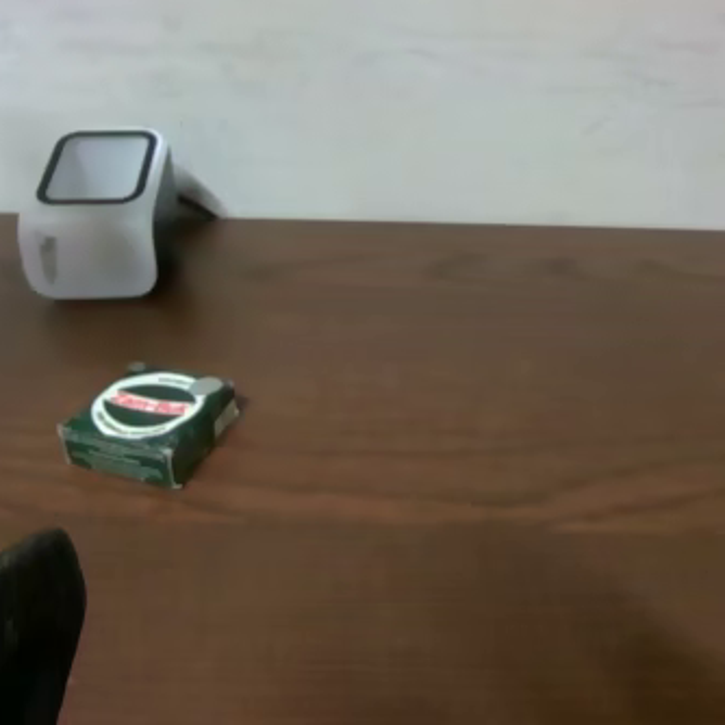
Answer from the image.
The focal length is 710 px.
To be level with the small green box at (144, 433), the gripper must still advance 0.206 meters.
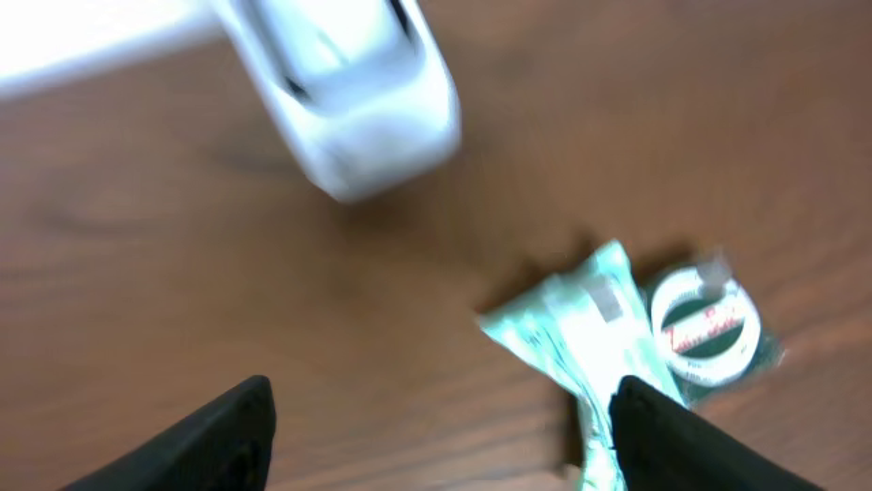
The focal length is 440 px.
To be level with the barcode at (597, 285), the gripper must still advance 0.106 meters.
